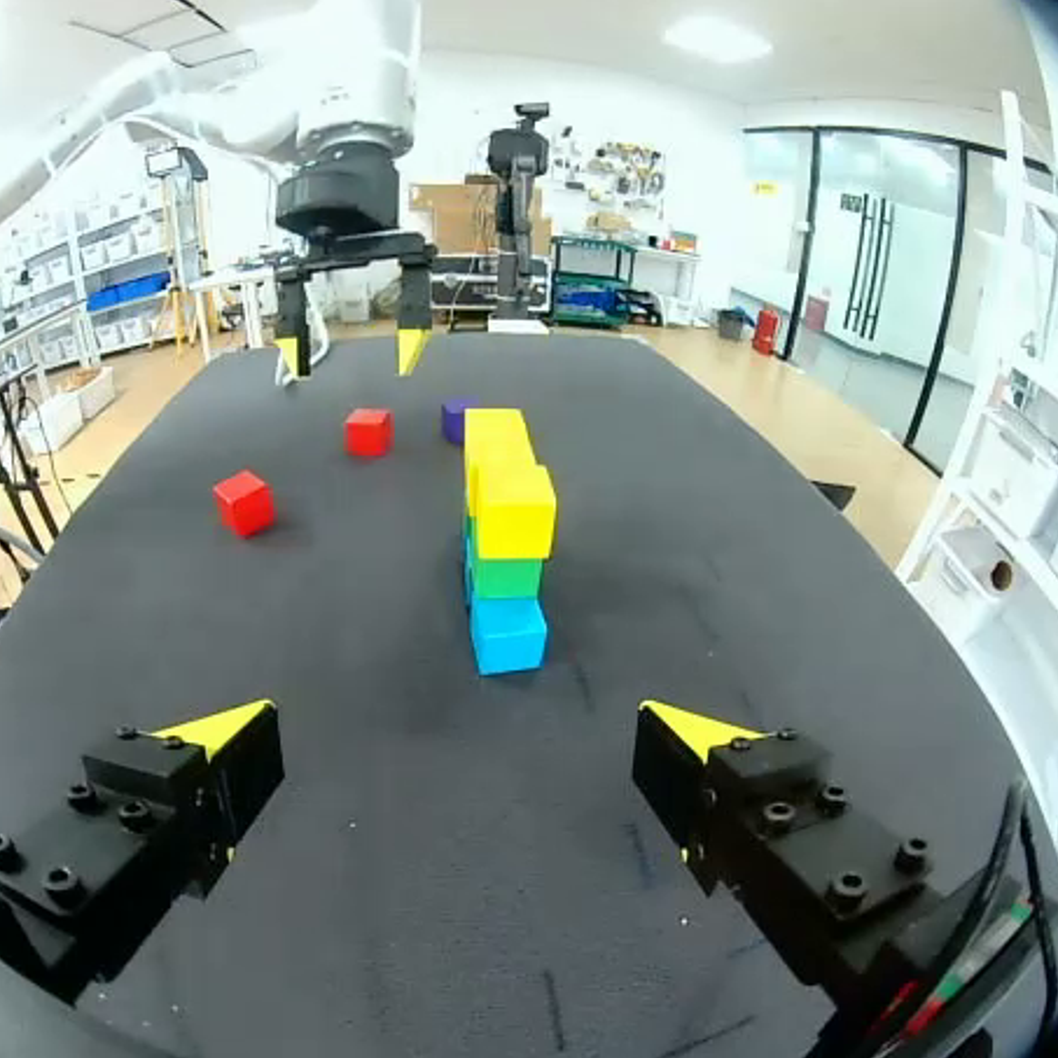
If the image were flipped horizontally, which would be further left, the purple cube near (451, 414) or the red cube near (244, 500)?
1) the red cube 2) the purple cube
2)
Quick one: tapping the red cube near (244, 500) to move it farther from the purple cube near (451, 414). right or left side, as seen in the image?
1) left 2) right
2)
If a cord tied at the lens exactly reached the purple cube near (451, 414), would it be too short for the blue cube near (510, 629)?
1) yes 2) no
2)
